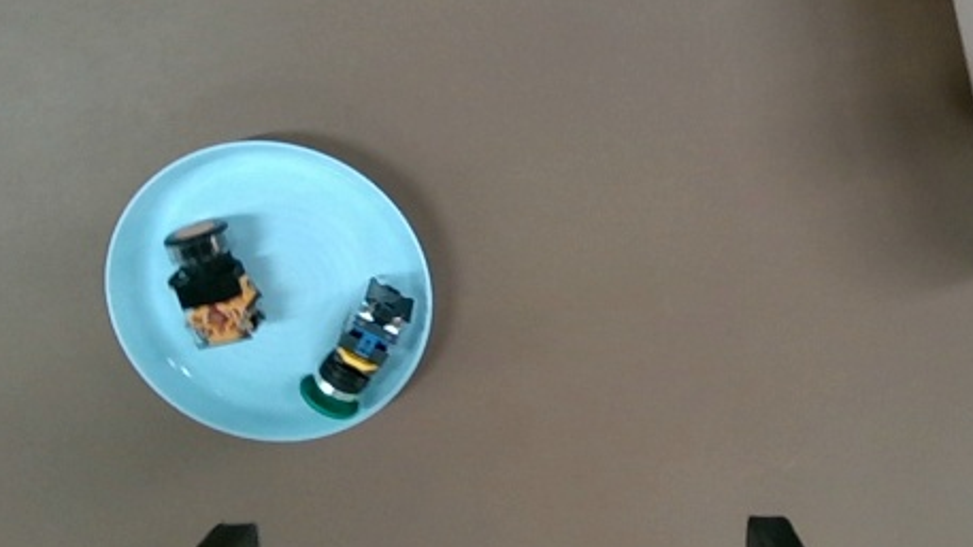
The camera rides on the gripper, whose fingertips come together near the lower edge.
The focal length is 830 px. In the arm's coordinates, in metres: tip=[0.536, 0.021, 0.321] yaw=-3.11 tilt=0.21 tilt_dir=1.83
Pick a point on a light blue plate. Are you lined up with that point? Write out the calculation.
Light blue plate: pixel (314, 228)
Spot straight below the gripper: (514, 169)
Offset right in the picture: about -0.118 m
Offset up in the picture: about -0.031 m
Picture right, in the arm's axes = (cos(yaw), sin(yaw)) = (cos(-3.11), sin(-3.11)) = (-1.000, -0.032)
Picture up, in the arm's axes = (-sin(yaw), cos(yaw)) = (0.032, -1.000)
Move = offset right * picture right + offset up * picture up = -0.118 * (-1.000, -0.032) + (-0.031) * (0.032, -1.000) = (0.117, 0.035) m
New position = tip + move = (0.536, 0.021) + (0.117, 0.035) = (0.653, 0.056) m
Distance to move = sqrt(0.117^2 + 0.035^2) = 0.122 m
Lined up (within 0.02 m)? 0.122 >= 0.02, so no
